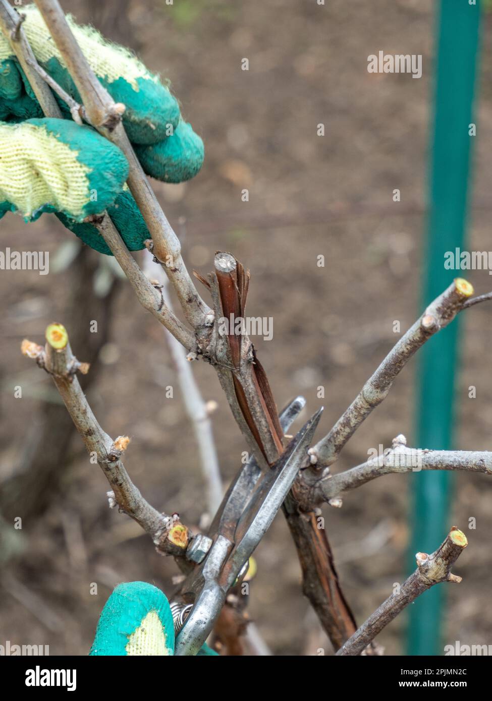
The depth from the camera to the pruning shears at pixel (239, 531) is 45.1 centimetres.
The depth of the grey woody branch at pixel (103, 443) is 42.1 centimetres.
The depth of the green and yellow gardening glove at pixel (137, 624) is 41.4 centimetres.
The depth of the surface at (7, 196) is 41.9 centimetres.
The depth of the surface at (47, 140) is 40.4 centimetres.
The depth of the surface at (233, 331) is 42.2 centimetres.
